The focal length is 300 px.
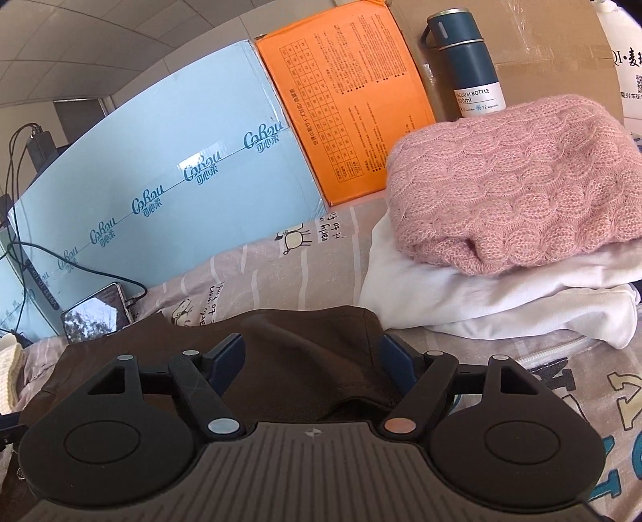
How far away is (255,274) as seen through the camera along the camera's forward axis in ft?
0.909

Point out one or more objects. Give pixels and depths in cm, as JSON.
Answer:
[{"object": "brown jacket", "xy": [304, 345], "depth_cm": 15.3}]

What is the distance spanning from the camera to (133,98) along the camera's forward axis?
0.298 metres

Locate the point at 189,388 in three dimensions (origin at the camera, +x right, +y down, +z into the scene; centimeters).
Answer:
(-3.2, 3.2, 7.1)

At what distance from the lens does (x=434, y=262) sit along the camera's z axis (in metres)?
0.173

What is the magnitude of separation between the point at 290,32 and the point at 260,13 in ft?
13.098

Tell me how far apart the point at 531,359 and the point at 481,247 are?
0.215 feet

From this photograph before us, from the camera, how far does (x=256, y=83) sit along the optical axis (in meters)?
0.327

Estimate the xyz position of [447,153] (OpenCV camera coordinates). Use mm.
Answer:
(95, -79, 182)

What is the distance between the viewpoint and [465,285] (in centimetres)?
16.2

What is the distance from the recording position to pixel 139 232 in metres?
0.370

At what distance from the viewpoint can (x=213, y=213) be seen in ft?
1.256

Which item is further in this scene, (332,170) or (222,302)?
(332,170)

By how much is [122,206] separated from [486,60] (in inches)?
20.40

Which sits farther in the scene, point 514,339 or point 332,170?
point 332,170

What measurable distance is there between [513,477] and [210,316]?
0.275 metres

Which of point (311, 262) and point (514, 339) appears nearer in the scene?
point (514, 339)

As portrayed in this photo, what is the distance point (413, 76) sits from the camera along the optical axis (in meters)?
0.344
